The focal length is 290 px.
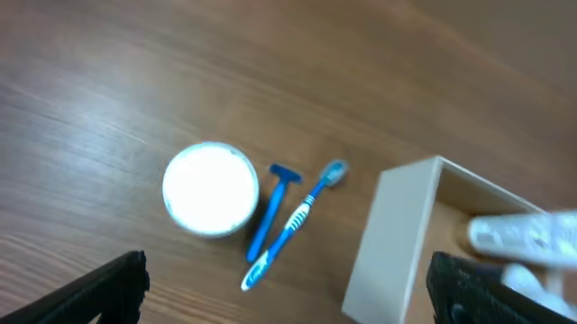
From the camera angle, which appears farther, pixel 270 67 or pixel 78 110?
pixel 270 67

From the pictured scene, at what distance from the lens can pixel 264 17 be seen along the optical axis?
1.293 ft

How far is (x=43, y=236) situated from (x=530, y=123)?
2.294 ft

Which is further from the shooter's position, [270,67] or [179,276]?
[270,67]

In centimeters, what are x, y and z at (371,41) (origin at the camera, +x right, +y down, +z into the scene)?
(12.3, -18.1, 43.7)

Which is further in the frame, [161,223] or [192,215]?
[161,223]

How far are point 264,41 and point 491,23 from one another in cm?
42.6

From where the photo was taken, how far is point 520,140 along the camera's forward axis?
48.2 cm

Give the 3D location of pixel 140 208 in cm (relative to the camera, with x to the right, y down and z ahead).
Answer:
(-15.7, 4.8, 30.5)

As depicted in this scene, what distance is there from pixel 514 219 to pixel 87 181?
47.1 cm

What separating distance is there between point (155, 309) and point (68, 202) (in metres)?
0.137

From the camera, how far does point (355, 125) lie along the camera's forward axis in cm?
39.9

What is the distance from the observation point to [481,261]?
1.334ft

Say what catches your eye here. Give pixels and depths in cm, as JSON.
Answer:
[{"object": "razor", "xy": [270, 211], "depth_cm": 32.9}, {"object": "jar", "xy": [210, 188], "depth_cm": 25.3}]

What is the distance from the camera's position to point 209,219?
0.249m

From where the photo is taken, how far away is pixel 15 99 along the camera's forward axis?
0.294 meters

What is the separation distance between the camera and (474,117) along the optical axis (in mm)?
464

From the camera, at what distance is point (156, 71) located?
1.112ft
